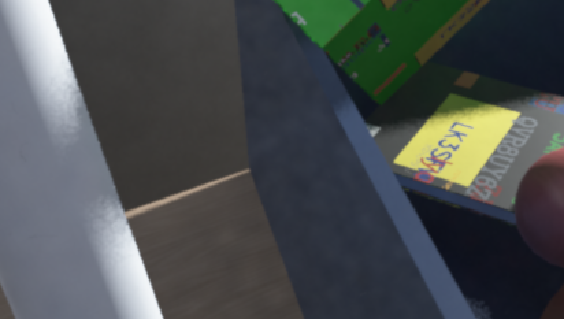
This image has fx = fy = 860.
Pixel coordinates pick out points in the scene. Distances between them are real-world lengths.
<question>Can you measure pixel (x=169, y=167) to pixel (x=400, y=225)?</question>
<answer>32.4 inches.</answer>
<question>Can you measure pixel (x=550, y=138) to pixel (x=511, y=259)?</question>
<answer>4.0 inches.</answer>
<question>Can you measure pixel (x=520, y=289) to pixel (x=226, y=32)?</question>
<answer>22.7 inches.</answer>
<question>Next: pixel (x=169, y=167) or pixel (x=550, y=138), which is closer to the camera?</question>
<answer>Pixel (x=550, y=138).</answer>
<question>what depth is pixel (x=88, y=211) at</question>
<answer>10.3 inches.</answer>
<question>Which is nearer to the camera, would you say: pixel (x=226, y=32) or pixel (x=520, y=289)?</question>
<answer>Pixel (x=520, y=289).</answer>
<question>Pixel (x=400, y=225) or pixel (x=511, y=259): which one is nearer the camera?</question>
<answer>Pixel (x=400, y=225).</answer>
